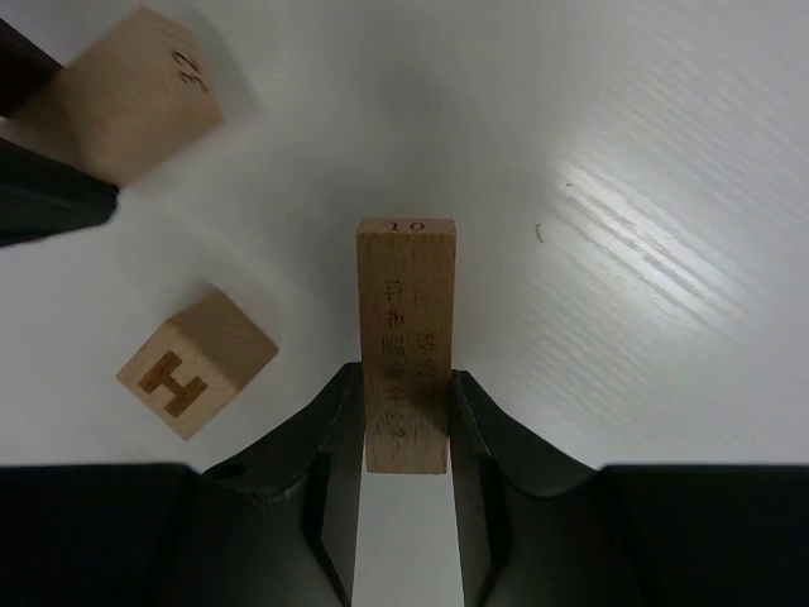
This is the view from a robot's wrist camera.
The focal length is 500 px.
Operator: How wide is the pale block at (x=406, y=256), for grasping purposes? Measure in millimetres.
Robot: I'd put it at 24 millimetres.
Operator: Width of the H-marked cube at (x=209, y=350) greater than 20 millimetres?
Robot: Yes.
